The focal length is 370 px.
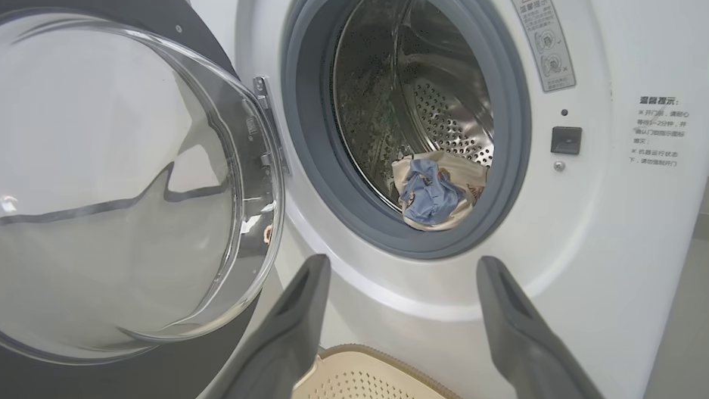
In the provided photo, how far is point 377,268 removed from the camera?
20.97 inches

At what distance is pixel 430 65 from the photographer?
30.10 inches

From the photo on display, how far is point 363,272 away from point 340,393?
0.692ft

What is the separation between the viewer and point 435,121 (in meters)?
0.80

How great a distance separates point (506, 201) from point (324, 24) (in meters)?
0.30

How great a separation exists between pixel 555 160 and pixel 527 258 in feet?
0.34

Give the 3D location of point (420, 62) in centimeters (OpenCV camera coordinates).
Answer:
(13.3, -28.1, 78.0)

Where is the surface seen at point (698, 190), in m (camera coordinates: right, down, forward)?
(0.232, -0.008, 0.228)

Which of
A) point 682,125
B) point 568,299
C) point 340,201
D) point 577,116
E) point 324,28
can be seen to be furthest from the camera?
point 340,201

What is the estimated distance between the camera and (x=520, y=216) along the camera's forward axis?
1.141ft

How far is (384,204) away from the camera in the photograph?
0.57m

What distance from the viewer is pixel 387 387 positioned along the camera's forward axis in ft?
1.79

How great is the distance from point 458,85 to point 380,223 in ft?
1.22

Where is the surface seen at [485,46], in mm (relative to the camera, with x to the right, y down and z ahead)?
(107, -126, 309)

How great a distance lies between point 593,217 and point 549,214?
0.04 meters

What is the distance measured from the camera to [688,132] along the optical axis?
0.726 ft

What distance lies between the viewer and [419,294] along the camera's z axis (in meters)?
0.49

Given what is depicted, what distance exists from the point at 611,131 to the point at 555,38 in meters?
0.08

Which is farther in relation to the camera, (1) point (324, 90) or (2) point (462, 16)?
(1) point (324, 90)

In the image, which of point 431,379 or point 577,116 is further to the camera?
point 431,379

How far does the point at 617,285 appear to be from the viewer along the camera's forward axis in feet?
0.94

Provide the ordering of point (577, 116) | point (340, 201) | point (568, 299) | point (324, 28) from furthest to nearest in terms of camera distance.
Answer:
point (340, 201) > point (324, 28) > point (568, 299) > point (577, 116)

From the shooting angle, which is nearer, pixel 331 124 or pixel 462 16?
pixel 462 16
